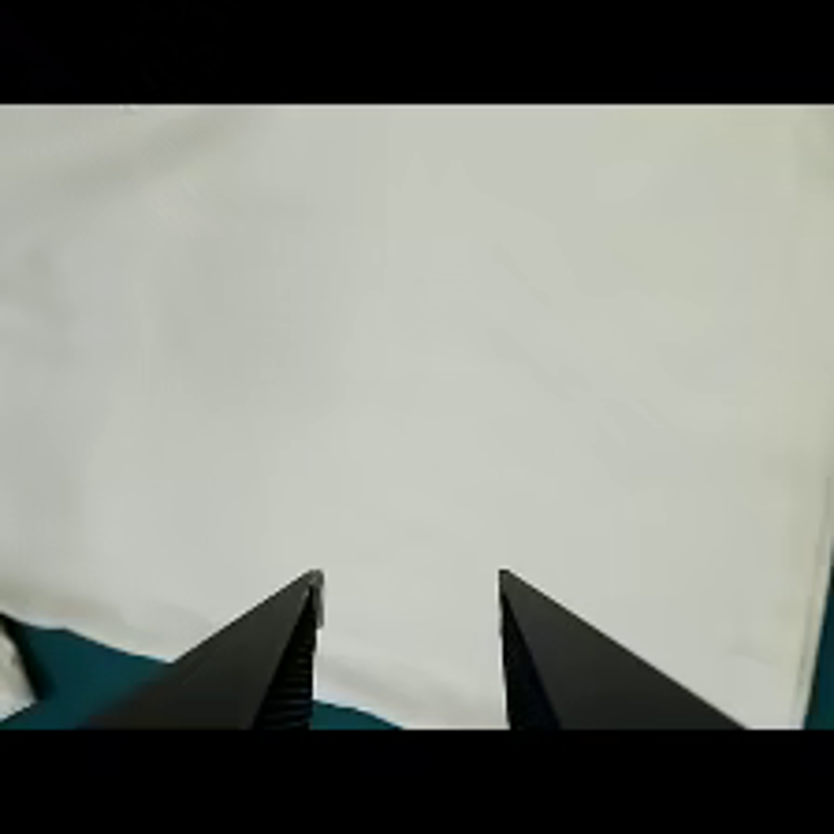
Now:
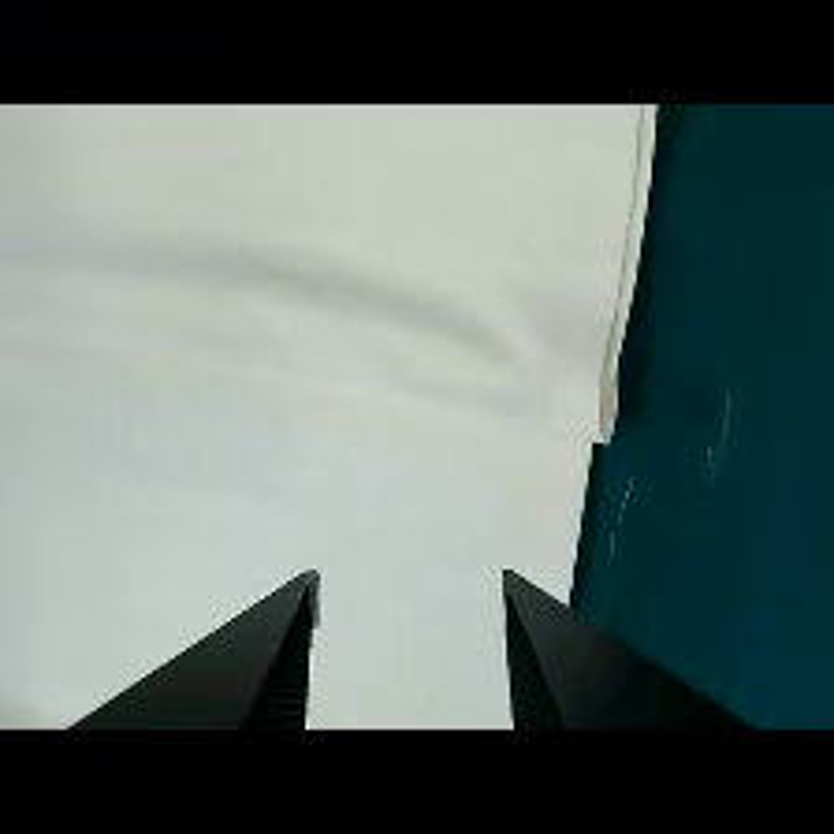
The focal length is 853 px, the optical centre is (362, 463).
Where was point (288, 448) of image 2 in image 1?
[416, 524]
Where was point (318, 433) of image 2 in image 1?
[449, 515]
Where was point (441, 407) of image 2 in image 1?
[581, 513]
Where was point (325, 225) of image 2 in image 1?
[495, 317]
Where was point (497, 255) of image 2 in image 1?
[668, 377]
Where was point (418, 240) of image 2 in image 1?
[589, 348]
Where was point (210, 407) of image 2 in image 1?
[343, 471]
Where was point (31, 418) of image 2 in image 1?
[158, 449]
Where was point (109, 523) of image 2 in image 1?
[220, 562]
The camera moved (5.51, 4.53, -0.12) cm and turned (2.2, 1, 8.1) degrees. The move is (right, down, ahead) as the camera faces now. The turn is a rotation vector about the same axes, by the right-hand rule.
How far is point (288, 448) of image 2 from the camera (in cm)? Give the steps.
Match in image 1: (416, 524)
Lens distortion: small
Corrected for the turn = (416, 524) rotated by (-2.2, -1, -8.1) degrees = (412, 550)
Parallax in x = 412 - 288 = 124 px
Pixels from centre = 412 - 362 = 50 px
Depth = (focal length × move right - pixels from centre × move ahead) / parallax = (853 × 5.51 - 50 × (-0.12)) / 124 = (4700.03 - (-6)) / 124 = 4706.03 / 124 = 38.0 cm
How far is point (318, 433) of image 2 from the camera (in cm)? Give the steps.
Match in image 1: (449, 515)
Lens distortion: small
Corrected for the turn = (449, 515) rotated by (-2.2, -1, -8.1) degrees = (443, 536)
Parallax in x = 443 - 318 = 125 px
Pixels from centre = 443 - 362 = 81 px
Depth = (focal length × move right - pixels from centre × move ahead) / parallax = (853 × 5.51 - 81 × (-0.12)) / 125 = (4700.03 - (-9.72)) / 125 = 4709.75 / 125 = 37.7 cm
